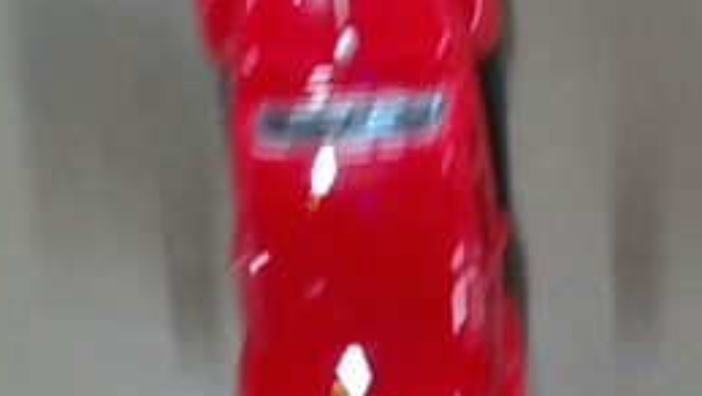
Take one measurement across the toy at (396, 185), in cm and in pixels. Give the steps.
Real size ≈ 3.9 cm
Edge pixels: (237, 202), (493, 175)
Size in pixels = √((493 − 237)² + (202 − 175)²) = 257 px
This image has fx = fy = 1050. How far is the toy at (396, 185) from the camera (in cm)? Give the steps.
Distance from the camera = focal length × real size ÷ size in pixels = 1050 × 3.9 ÷ 257 = 15.9 cm
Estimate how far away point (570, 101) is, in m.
0.177
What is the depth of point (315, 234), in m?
0.156
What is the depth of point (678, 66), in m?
0.177
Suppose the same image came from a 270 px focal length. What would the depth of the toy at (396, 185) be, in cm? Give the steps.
Distance from the camera = focal length × real size ÷ size in pixels = 270 × 3.9 ÷ 257 = 4.1 cm
